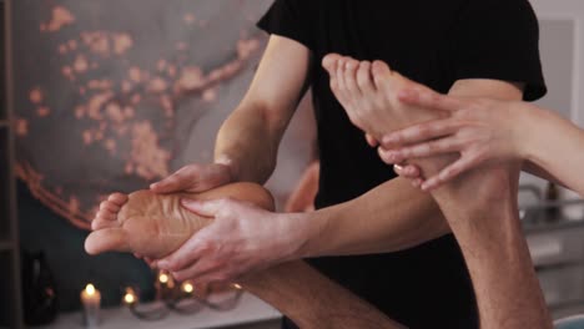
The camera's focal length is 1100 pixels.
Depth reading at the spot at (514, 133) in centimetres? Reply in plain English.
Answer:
In camera coordinates, the spot at (514, 133) has a depth of 80 cm.
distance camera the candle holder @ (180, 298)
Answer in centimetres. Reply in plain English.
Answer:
From the viewpoint of this photo, the candle holder @ (180, 298) is 185 cm away.
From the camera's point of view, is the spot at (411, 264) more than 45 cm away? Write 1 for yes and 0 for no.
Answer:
1
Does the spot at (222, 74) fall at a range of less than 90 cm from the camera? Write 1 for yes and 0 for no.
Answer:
0
